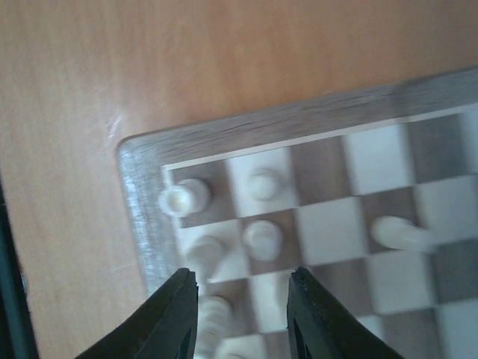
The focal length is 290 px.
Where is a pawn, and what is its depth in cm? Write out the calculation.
Pixel: (393, 232)
Opposite edges: (400, 249), (407, 221)
Size in the image = √((407 − 400)² + (249 − 221)²) = 29 px
Physical size ≈ 1.4 cm
Distance = focal length × physical size / size in the image = 290 × 1.4 / 29 = 14.0 cm
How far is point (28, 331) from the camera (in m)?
0.20
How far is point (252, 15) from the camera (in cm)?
16.9
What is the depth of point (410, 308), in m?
0.14
